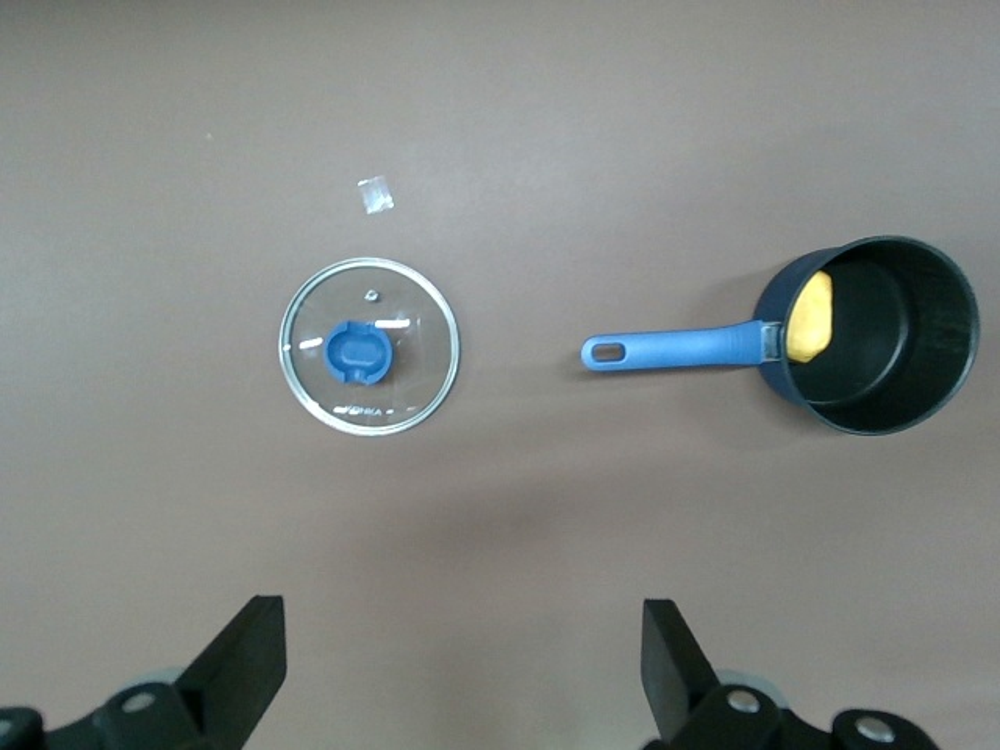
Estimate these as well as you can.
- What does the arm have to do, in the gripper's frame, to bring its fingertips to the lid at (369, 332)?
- 11.3 centimeters left, 7.3 centimeters up and 39.2 centimeters forward
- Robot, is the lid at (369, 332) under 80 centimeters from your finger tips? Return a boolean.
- True
